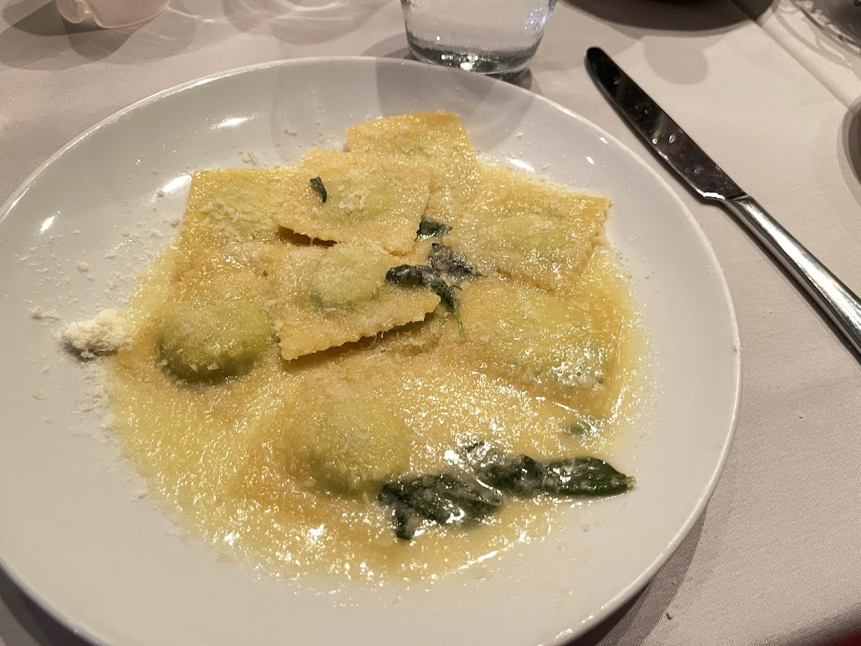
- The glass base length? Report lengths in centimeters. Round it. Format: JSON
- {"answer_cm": 6}
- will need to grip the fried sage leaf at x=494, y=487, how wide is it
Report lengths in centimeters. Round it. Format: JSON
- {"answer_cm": 2}
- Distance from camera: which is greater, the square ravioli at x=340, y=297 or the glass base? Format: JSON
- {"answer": "glass base"}
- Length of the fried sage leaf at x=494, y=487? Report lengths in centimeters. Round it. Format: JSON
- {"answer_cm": 8}
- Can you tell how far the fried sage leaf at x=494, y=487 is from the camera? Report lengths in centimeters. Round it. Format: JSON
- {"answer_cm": 25}
